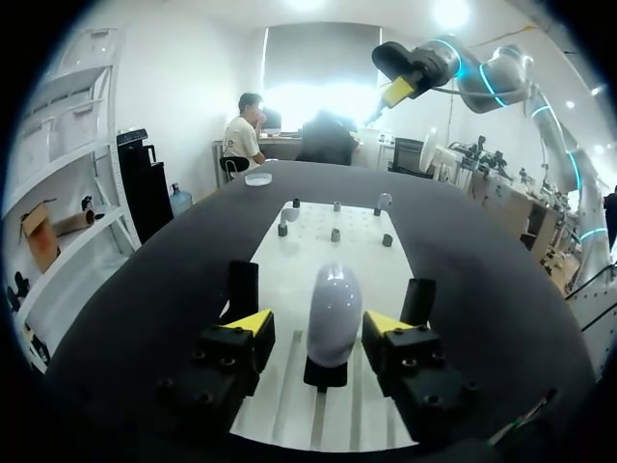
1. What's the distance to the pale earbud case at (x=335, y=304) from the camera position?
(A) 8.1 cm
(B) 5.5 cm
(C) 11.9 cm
A
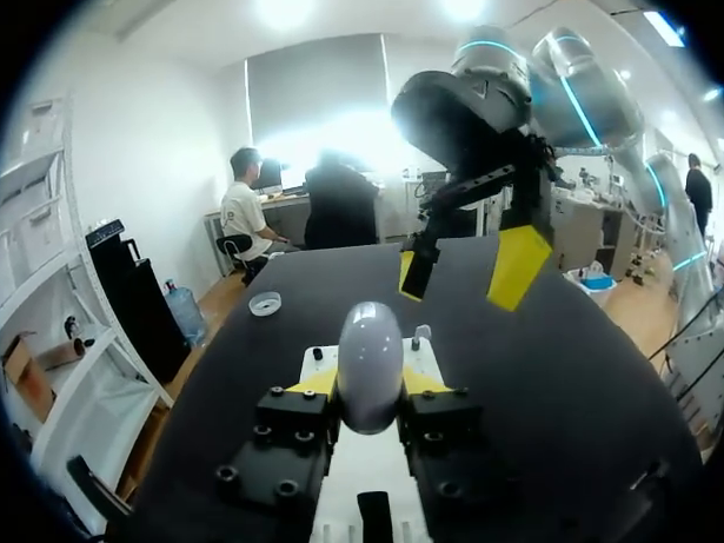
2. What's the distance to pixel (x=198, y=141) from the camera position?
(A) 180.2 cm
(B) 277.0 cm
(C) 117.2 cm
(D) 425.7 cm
A
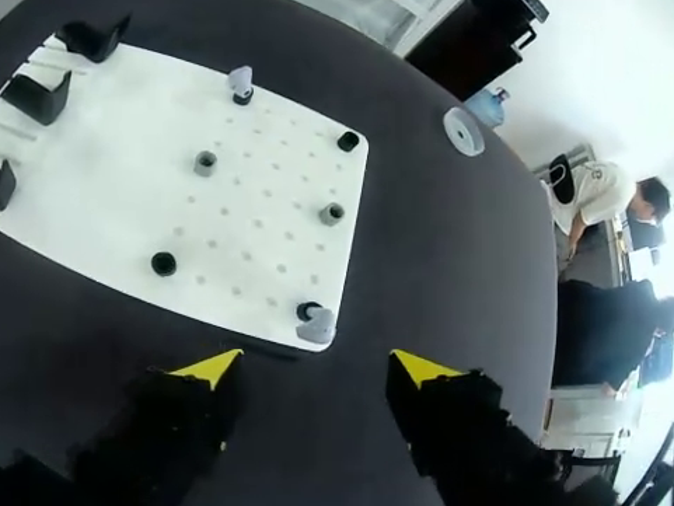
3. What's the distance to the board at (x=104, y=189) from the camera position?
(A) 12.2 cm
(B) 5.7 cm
A
